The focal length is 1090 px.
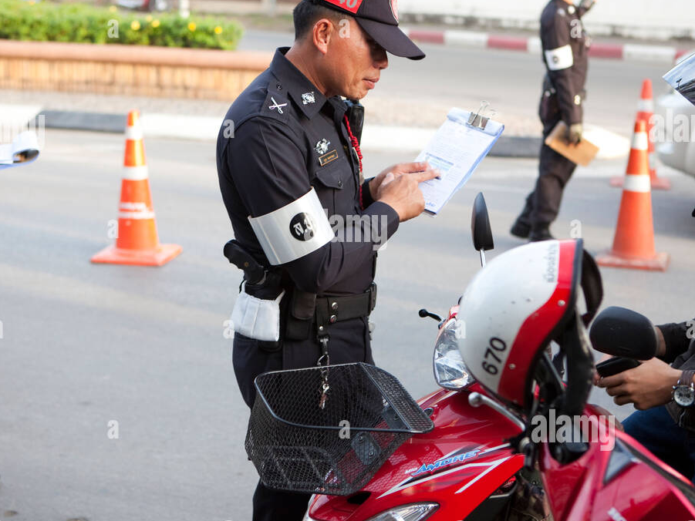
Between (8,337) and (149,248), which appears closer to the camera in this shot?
(8,337)

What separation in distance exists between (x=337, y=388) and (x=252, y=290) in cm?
39

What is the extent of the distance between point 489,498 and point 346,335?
2.60ft

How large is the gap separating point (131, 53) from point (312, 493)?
41.7 ft

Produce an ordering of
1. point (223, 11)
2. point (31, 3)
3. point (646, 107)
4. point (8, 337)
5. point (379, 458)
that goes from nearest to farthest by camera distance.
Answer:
point (379, 458), point (8, 337), point (646, 107), point (31, 3), point (223, 11)

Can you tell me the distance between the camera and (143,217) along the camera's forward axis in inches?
306

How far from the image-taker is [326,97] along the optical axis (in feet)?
9.98

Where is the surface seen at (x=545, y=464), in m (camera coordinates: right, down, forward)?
(0.37, 0.39, 2.05)

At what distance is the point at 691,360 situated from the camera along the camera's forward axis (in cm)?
279

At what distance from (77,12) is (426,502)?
15013mm

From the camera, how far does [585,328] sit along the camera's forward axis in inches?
77.8

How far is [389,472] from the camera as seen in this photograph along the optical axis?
2474 millimetres

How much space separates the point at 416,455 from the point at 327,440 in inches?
8.2

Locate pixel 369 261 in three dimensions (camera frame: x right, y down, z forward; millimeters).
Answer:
(58, 3, 2945)

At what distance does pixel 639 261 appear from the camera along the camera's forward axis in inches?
303

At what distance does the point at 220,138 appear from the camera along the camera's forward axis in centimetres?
295

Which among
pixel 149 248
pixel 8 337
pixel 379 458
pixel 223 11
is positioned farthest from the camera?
pixel 223 11

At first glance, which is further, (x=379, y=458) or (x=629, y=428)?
(x=629, y=428)

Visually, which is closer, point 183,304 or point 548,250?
point 548,250

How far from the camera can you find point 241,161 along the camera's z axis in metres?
2.82

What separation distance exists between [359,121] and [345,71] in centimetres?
30

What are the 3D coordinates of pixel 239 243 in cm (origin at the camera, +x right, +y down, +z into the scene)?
(-30, -5, 301)

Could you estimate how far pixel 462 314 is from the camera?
210 cm
